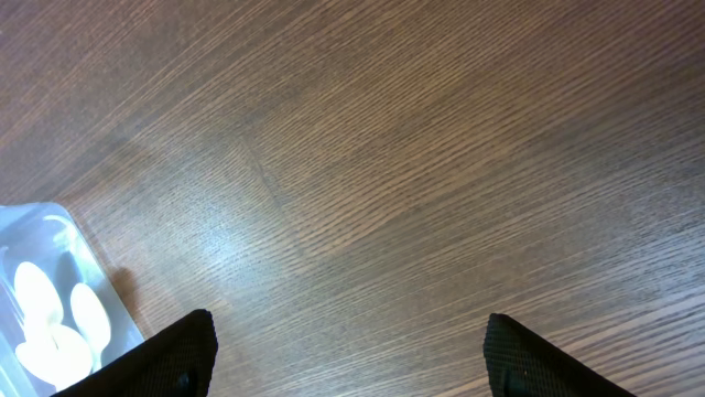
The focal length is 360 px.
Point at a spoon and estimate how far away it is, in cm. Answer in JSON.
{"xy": [91, 319], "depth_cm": 27.7}
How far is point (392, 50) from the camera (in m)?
0.216
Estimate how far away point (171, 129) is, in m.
0.257
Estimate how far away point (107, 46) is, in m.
0.259
